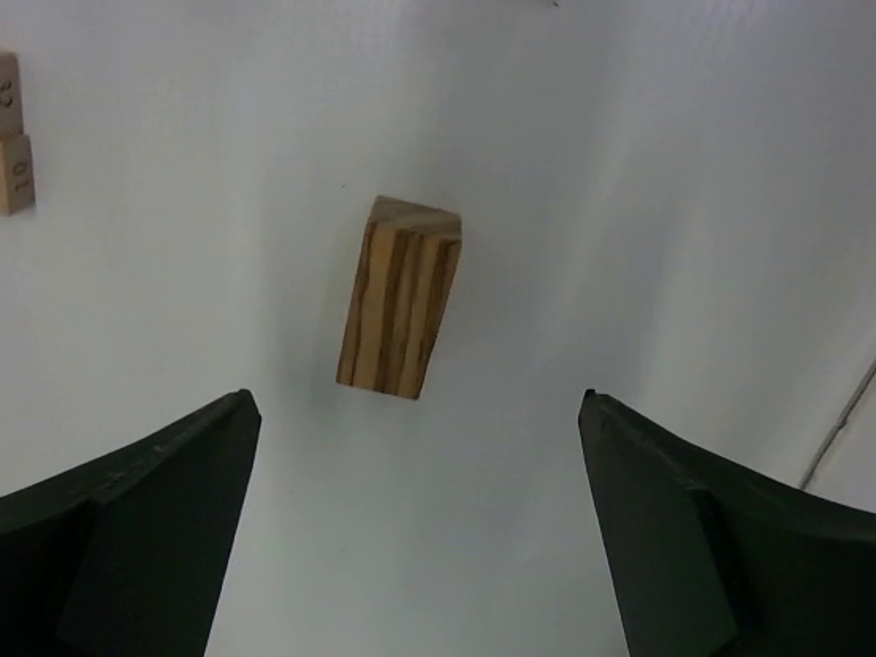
How far is the notched reddish-brown block located at (411, 250) from the end of the gripper fingers?
Answer: Distance is 57 mm.
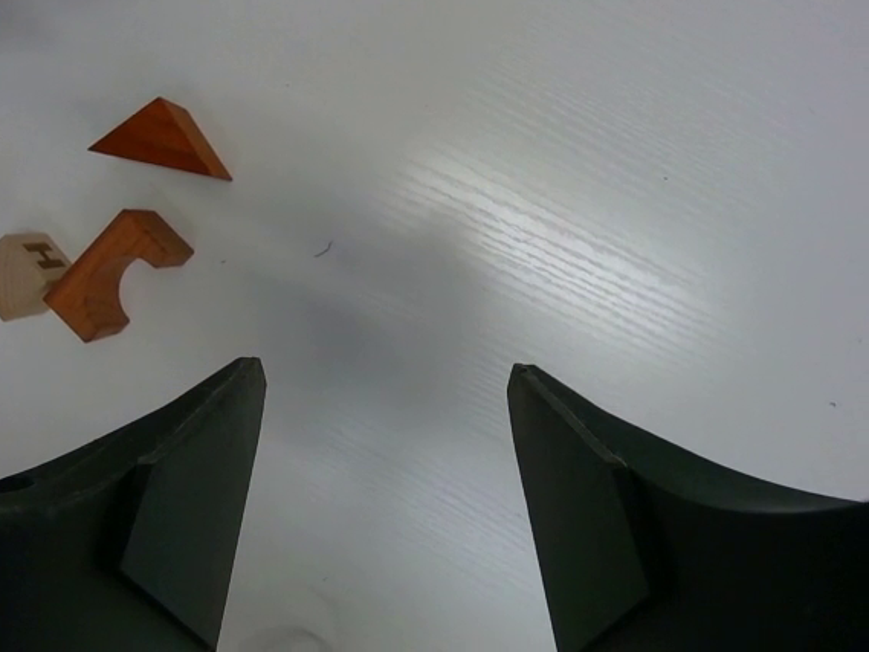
How far is the reddish-brown wooden arch block located at (86, 301) from the end of the gripper fingers?
Answer: Distance is 186 mm.
